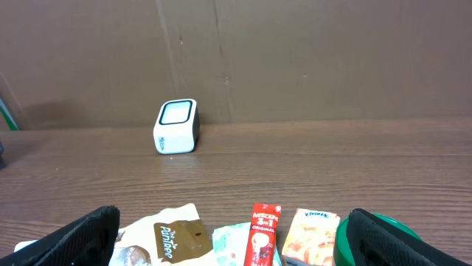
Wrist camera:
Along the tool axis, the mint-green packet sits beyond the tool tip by 5.3 inches.
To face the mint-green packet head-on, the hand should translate 0.1 inches to the left and 6.2 inches down.
